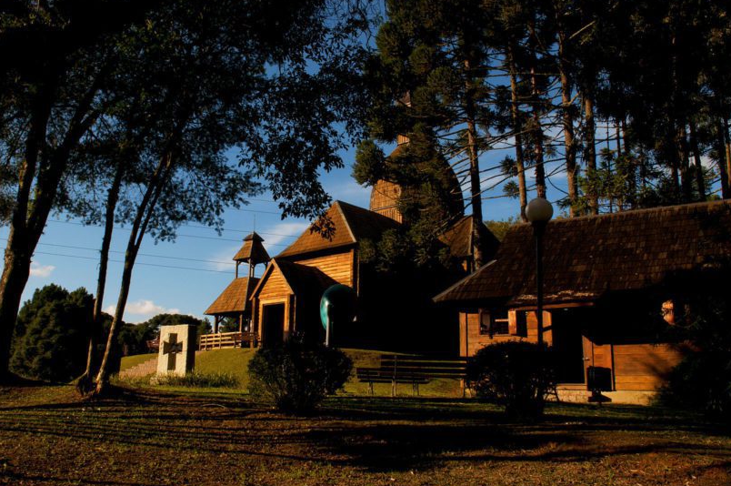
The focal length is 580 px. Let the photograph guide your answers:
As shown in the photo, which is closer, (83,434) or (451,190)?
(83,434)

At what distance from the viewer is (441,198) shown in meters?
25.9

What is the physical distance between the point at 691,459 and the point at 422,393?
12.9 meters

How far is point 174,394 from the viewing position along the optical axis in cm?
1334

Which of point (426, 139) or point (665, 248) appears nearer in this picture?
point (665, 248)

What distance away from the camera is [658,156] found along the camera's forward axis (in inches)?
935

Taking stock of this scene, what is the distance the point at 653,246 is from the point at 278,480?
49.6 ft

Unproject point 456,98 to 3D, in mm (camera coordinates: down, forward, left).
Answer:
(-6231, 25094, -3916)

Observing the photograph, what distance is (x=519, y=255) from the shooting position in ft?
68.8

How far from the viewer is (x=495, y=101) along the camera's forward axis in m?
25.0

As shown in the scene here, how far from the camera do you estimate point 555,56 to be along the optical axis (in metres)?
24.8

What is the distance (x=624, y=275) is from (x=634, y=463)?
1106 cm

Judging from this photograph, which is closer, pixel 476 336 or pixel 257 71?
pixel 257 71

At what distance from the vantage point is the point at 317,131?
11.2m

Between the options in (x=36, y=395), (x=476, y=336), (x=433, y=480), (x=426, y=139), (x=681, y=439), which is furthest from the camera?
(x=426, y=139)

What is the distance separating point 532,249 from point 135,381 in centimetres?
1453

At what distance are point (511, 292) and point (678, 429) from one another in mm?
9439

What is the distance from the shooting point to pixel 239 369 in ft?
84.7

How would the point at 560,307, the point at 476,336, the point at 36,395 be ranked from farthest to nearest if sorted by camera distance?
the point at 476,336
the point at 560,307
the point at 36,395

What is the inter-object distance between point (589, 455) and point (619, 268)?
36.8 feet

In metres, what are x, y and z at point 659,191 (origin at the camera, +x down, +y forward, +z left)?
(-2.04, 23.42, -11.51)

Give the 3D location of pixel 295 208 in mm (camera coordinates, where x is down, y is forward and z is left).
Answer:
(-693, 11610, 1409)

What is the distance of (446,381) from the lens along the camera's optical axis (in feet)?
72.1
